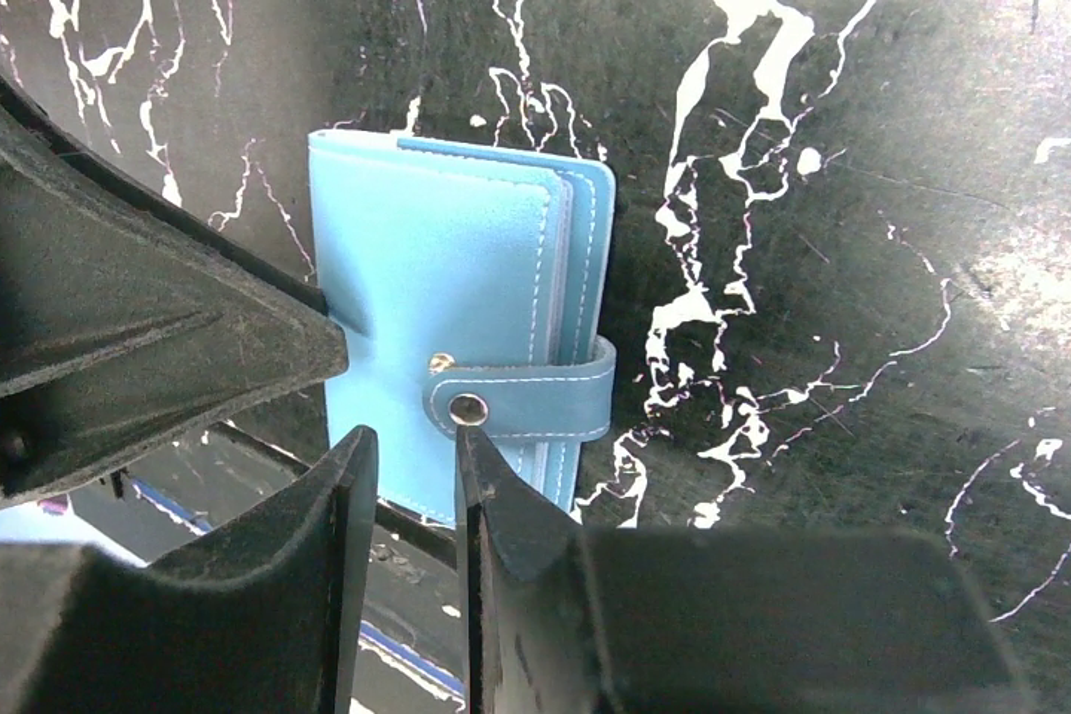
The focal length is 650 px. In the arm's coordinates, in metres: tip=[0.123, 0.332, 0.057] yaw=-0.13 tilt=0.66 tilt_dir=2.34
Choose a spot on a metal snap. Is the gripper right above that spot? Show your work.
Metal snap: at (469, 409)
Going straight down, the gripper lands at: (436, 418)
Offset right in the picture ~ 0.007 m
Offset up in the picture ~ 0.003 m
Picture right, in the arm's axes = (cos(yaw), sin(yaw)) = (cos(-0.13), sin(-0.13)) = (0.992, -0.130)
Picture up, in the arm's axes = (-sin(yaw), cos(yaw)) = (0.130, 0.992)
Move = offset right * picture right + offset up * picture up = 0.007 * (0.992, -0.130) + 0.003 * (0.130, 0.992) = (0.007, 0.002) m
Goal = tip + move = (0.123, 0.332) + (0.007, 0.002) = (0.130, 0.334) m
Length of the move = sqrt(0.007**2 + 0.002**2) = 0.007 m
Lined up (within 0.02 m)? 0.007 < 0.02, so yes
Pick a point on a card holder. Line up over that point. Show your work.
Card holder: at (460, 226)
Going straight down, the gripper lands at: (436, 418)
Offset right in the picture ~ -0.001 m
Offset up in the picture ~ 0.045 m
Picture right, in the arm's axes = (cos(yaw), sin(yaw)) = (cos(-0.13), sin(-0.13)) = (0.992, -0.130)
Picture up, in the arm's axes = (-sin(yaw), cos(yaw)) = (0.130, 0.992)
Move = offset right * picture right + offset up * picture up = -0.001 * (0.992, -0.130) + 0.045 * (0.130, 0.992) = (0.005, 0.045) m
Goal = tip + move = (0.123, 0.332) + (0.005, 0.045) = (0.128, 0.377) m
Length of the move = sqrt(0.005**2 + 0.045**2) = 0.045 m
Lined up already (within 0.02 m)? 0.045 >= 0.02, so no
